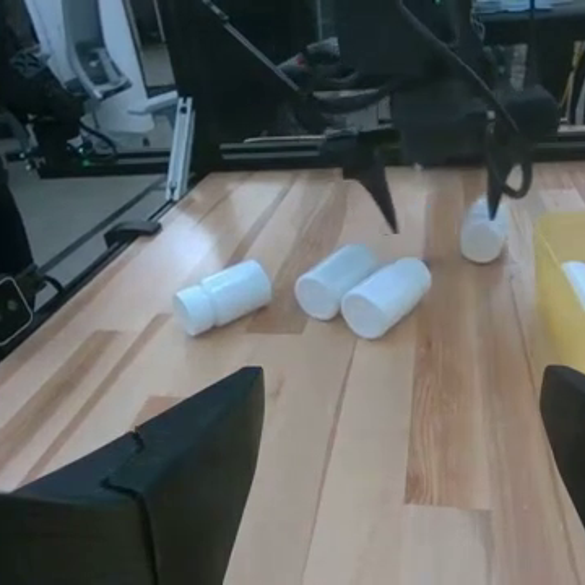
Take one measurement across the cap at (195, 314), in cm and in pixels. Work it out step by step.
Physical size ~ 3.4 cm
Opposite edges: (186, 290), (203, 332)
Apparent size = sqrt((203 - 186)**2 + (332 - 290)**2) = 45 px
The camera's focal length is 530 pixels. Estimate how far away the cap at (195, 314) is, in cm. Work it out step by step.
Depth = focal length * physical size / apparent size = 530 * 3.4 / 45 = 40.0 cm
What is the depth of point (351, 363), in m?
0.371
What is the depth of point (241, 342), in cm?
40.3
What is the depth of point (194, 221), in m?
0.617
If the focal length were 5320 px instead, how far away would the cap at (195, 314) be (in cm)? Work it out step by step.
Depth = focal length * physical size / apparent size = 5320 * 3.4 / 45 = 402.0 cm
